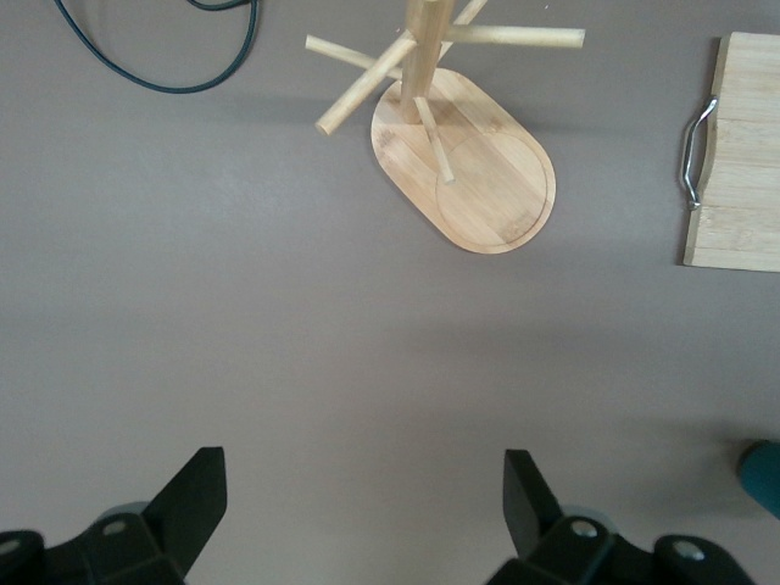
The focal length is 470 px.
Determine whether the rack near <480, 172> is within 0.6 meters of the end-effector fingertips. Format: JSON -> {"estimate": true}
